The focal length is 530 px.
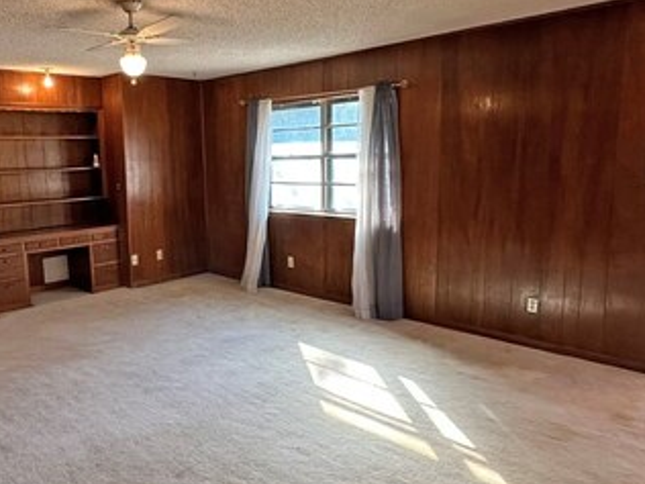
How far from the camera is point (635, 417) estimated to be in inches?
128

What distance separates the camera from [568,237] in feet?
13.5

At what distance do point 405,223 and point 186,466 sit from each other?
2968 millimetres

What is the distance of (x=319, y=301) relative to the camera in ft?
18.1

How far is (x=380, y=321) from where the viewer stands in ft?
15.9

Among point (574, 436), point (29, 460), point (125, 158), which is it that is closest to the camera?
point (29, 460)

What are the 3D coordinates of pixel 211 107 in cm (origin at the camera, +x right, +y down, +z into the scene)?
(-139, -164, 626)

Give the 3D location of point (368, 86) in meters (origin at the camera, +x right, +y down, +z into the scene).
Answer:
(0.37, -1.40, 4.85)

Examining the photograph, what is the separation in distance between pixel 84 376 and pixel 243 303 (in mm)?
2070

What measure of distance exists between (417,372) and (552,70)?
2326mm

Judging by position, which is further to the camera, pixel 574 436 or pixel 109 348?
pixel 109 348

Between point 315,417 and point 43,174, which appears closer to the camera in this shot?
point 315,417

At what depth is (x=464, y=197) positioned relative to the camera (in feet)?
14.8

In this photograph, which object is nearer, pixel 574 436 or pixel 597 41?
pixel 574 436

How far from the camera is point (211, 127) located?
6.31 m

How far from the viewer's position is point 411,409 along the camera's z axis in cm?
323

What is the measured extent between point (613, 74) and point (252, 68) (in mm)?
3267

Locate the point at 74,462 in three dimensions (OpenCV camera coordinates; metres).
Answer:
(-1.25, 1.10, 2.50)

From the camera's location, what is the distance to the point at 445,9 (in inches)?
142

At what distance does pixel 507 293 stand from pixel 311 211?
212 centimetres

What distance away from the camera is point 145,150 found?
5.81 meters

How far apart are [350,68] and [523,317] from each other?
262 centimetres

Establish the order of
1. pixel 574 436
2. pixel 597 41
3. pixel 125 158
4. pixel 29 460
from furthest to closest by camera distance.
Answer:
pixel 125 158 → pixel 597 41 → pixel 574 436 → pixel 29 460
